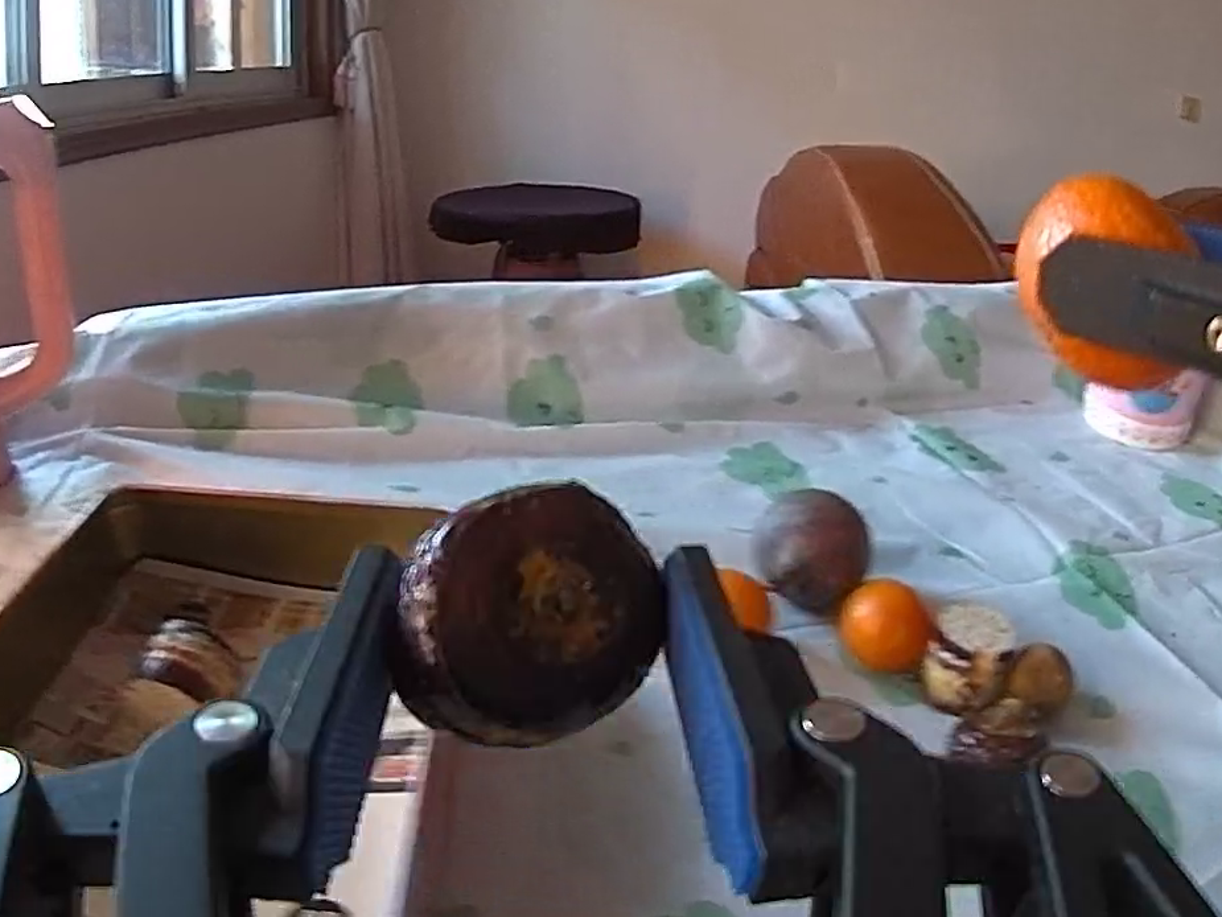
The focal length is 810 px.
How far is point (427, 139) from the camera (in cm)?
261.0
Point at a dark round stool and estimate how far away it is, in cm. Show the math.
Pixel: (542, 227)
Edges: (432, 231), (638, 231)
Span in the image = 638 − 432 = 206 px
Physical span ≈ 55.8 cm
Depth = focal length × physical span / span in the image = 810 × 55.8 / 206 = 219.4 cm
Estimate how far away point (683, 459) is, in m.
0.425
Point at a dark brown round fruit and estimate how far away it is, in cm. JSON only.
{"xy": [527, 626], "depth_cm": 10.0}
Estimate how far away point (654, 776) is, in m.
0.222
